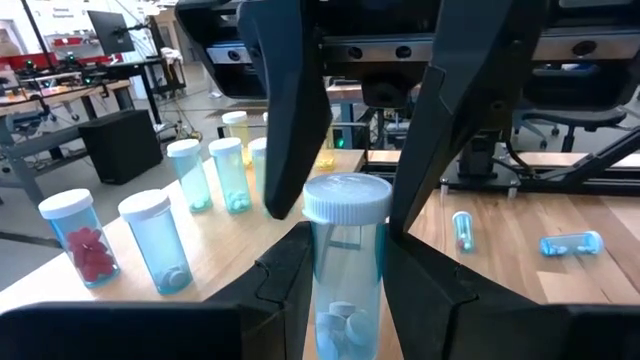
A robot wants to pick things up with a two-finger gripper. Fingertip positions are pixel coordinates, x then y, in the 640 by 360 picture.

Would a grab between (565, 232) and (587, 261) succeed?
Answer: Yes

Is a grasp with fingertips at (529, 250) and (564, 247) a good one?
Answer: No

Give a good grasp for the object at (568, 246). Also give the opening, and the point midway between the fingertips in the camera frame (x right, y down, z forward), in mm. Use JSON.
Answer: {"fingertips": [[532, 242], [609, 251]], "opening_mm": 80, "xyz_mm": [309, 80, 400]}

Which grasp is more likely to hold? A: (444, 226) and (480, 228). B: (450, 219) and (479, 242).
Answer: A

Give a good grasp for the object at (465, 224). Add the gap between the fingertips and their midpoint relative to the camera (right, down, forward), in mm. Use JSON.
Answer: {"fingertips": [[441, 232], [486, 228]], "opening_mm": 63, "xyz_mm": [199, 67, 454]}

